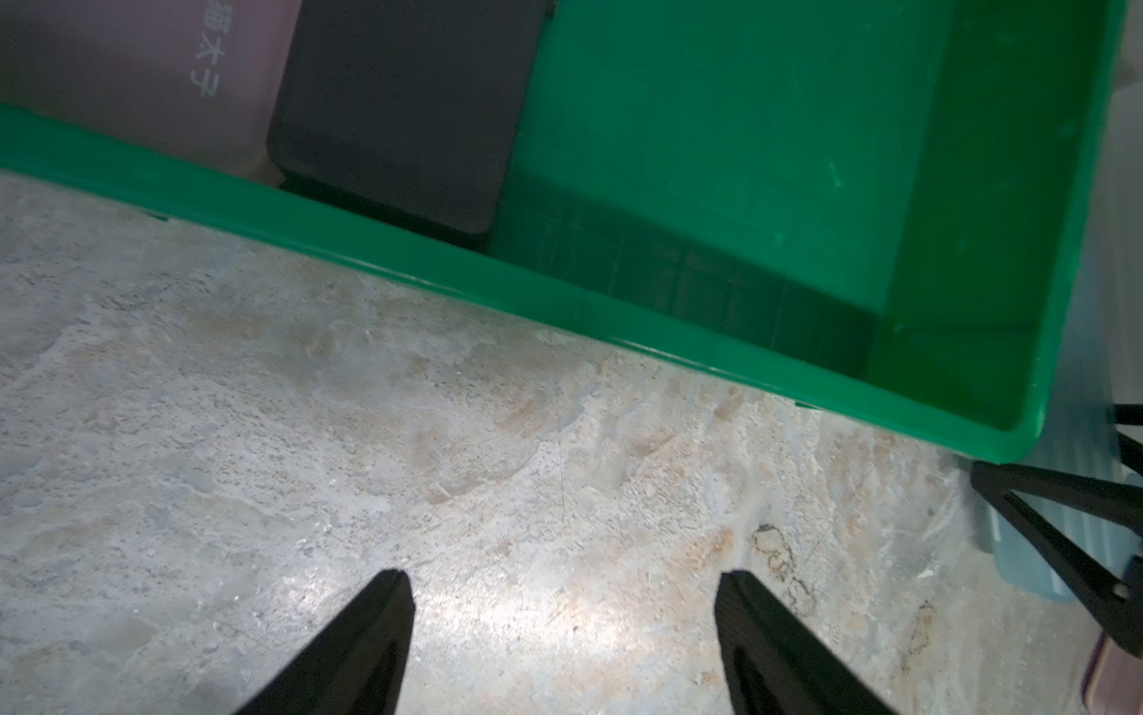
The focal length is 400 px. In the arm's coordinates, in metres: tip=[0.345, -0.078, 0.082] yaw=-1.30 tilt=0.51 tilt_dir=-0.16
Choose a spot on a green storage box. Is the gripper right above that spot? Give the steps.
Green storage box: pixel (795, 199)
Spot straight below the gripper: (525, 488)
Offset right in the image ≈ 0.126 m
Offset up in the image ≈ 0.120 m
Image right, in the arm's axes = (cos(yaw), sin(yaw)) = (cos(-1.30), sin(-1.30)) = (0.267, -0.964)
Image up, in the arm's axes = (-sin(yaw), cos(yaw)) = (0.964, 0.267)
Move = offset right * image right + offset up * image up = 0.126 * (0.267, -0.964) + 0.120 * (0.964, 0.267) = (0.149, -0.089) m
Goal = tip + move = (0.345, -0.078) + (0.149, -0.089) = (0.494, -0.167) m
Distance to move = sqrt(0.149^2 + (-0.089)^2) = 0.174 m
Lined up (within 0.02 m)? 0.174 >= 0.02, so no
